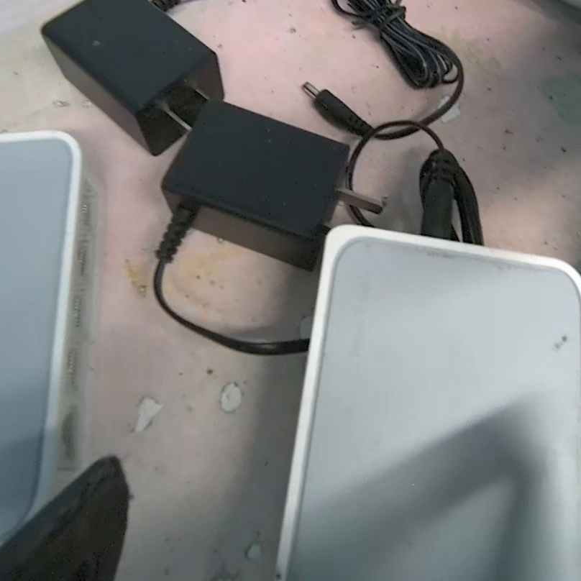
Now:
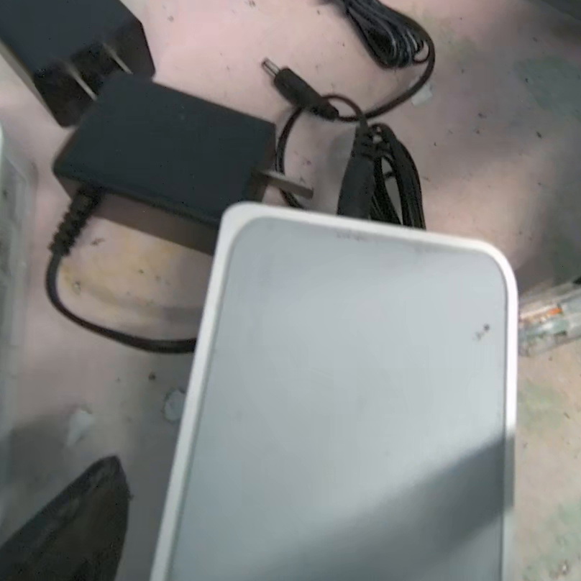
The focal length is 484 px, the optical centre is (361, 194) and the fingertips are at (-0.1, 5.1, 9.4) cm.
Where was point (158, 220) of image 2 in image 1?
[246, 232]
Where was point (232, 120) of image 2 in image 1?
[313, 144]
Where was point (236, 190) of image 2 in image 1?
[319, 207]
